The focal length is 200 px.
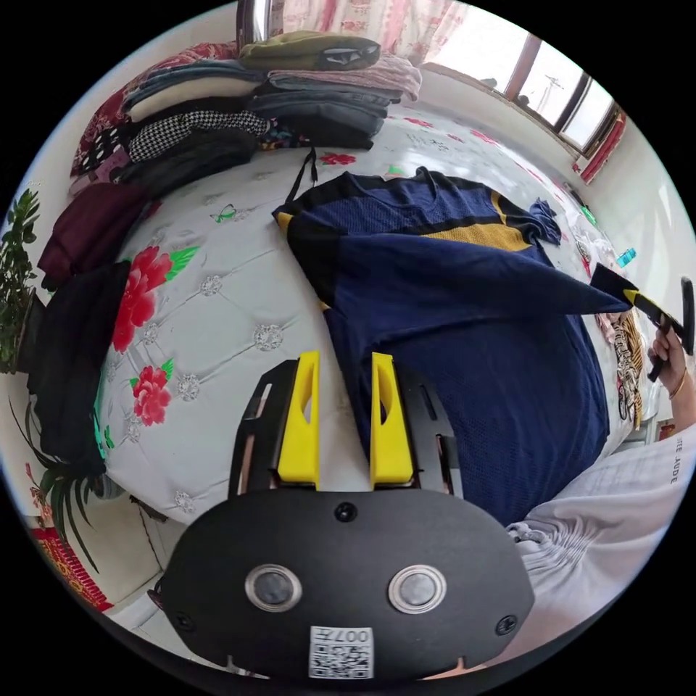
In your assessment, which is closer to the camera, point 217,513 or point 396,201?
point 217,513

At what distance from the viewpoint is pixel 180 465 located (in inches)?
6.73

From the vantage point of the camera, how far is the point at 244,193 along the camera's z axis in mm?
289

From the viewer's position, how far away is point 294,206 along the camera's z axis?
27.6cm

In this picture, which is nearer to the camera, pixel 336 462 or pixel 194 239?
pixel 336 462

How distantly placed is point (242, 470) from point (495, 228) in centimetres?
51.5

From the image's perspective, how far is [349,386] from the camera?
0.21 m

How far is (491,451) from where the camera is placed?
202 mm

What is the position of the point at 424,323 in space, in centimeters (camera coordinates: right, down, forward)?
(9.1, -3.8, 24.0)

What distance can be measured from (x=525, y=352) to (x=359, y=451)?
0.28 m

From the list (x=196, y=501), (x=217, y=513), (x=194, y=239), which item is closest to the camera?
(x=217, y=513)

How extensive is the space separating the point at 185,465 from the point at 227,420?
0.09 m

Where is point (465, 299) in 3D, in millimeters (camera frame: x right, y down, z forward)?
(156, -75, 246)

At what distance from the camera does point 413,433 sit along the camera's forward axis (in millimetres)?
75

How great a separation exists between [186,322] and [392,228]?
32.5 centimetres

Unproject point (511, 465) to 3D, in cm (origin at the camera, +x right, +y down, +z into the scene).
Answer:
(21.5, 14.8, 19.6)

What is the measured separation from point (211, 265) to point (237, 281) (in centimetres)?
6.3

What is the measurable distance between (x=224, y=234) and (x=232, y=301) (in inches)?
5.48

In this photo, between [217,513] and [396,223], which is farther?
[396,223]

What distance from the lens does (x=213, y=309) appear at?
22.6cm

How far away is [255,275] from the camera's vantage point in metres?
0.24

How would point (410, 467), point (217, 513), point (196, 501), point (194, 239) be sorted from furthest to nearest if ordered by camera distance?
point (194, 239) → point (196, 501) → point (410, 467) → point (217, 513)

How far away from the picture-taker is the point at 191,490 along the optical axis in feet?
0.54
